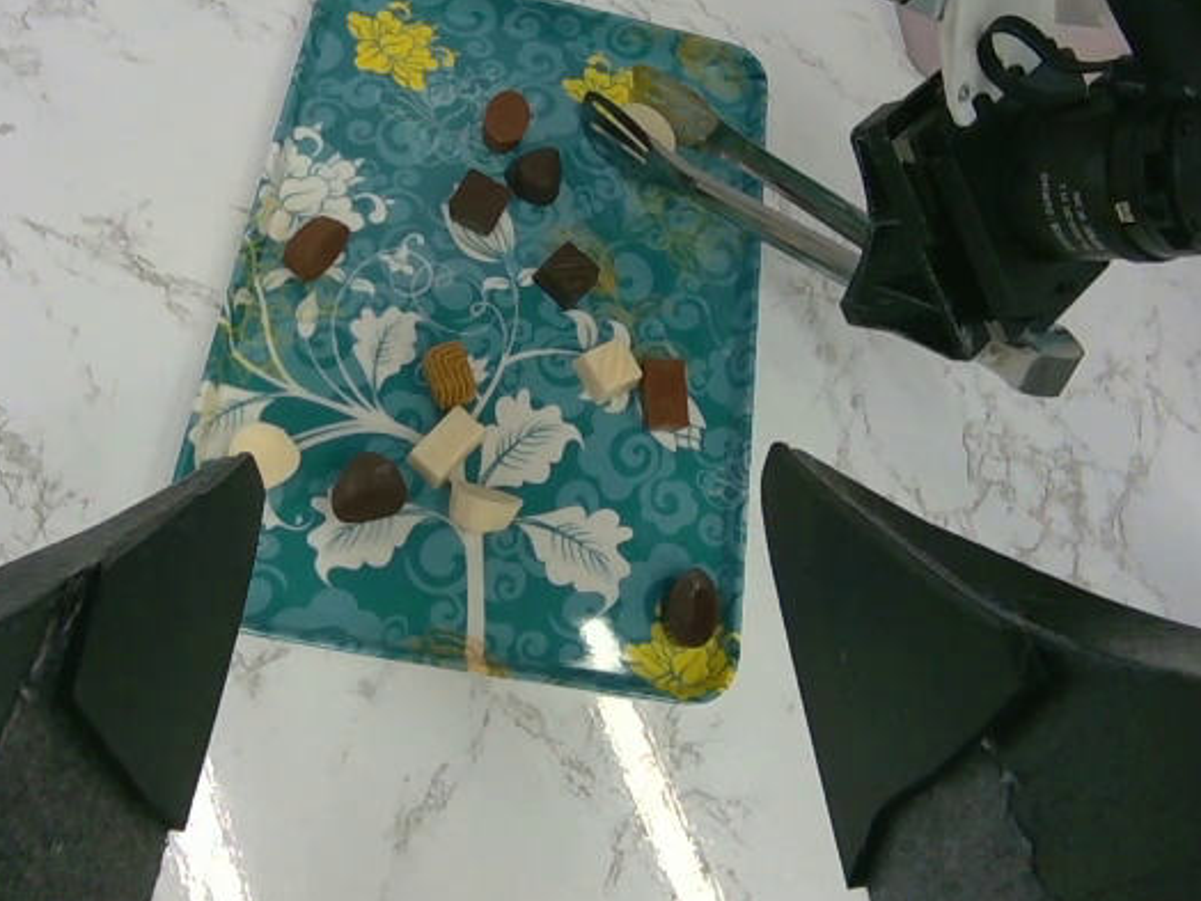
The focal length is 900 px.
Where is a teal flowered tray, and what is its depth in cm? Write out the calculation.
Pixel: (546, 599)
Endpoints: (232, 281), (753, 375)
Apparent size = √((753 − 232)² + (375 − 281)²) = 529 px
Real size ≈ 26.8 cm
Distance = focal length × real size ÷ apparent size = 900 × 26.8 ÷ 529 = 45.6 cm
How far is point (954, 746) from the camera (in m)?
0.083
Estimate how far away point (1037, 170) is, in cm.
29.2
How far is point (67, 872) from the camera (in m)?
0.087
